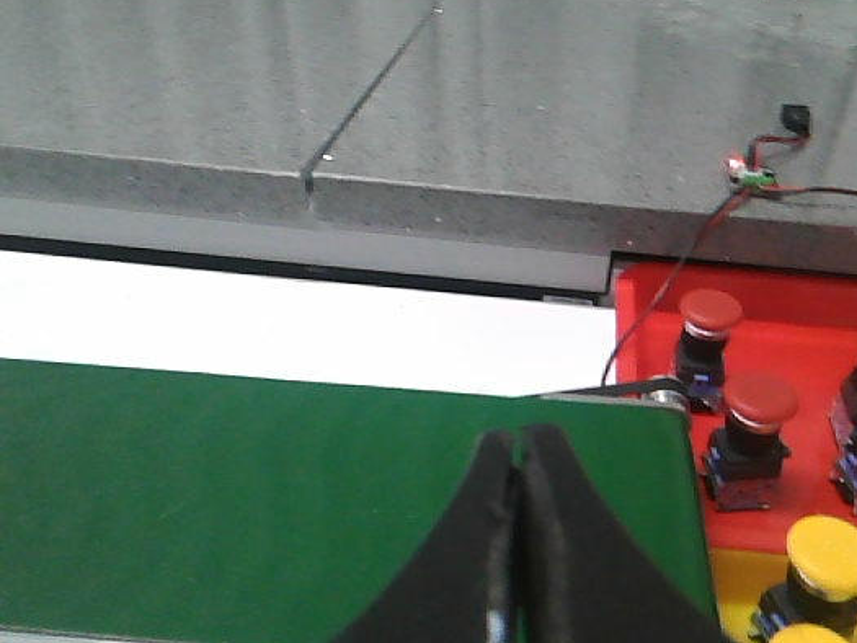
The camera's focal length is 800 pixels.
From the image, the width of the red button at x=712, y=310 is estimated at 3.6 cm.
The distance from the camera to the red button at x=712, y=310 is 47.9 cm.
